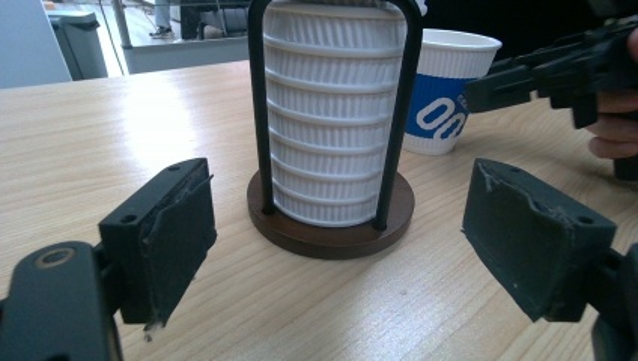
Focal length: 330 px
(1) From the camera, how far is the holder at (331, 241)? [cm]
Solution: 17.4 cm
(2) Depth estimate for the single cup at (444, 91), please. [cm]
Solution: 24.9 cm
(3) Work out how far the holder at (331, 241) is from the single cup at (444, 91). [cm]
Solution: 15.4 cm
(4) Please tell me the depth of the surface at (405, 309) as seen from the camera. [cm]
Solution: 15.2 cm
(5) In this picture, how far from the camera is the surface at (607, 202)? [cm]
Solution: 23.3 cm
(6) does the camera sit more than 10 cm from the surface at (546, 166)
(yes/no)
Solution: yes
